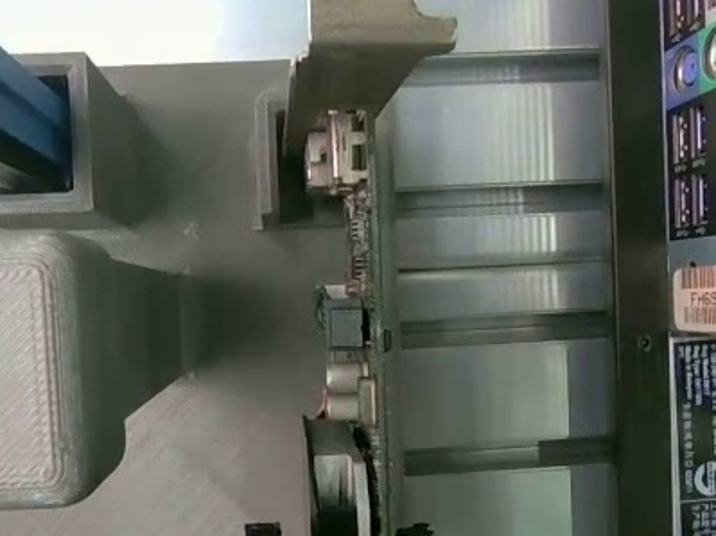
**Question:** Is it the gpu at pixel column 349, row 431 or the silver bracket at pixel column 366, row 38 that's farther from the camera?
**Answer:** Probably the gpu.

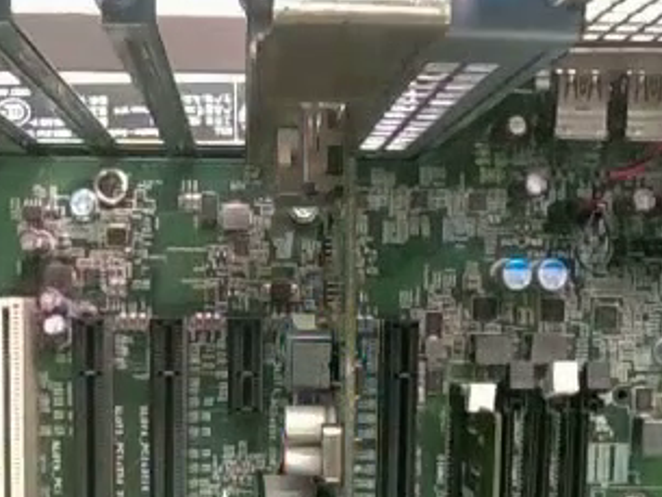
**Question:** Is it point column 57, row 35 or point column 244, row 255 that's farther from the camera?
**Answer:** Probably point column 244, row 255.

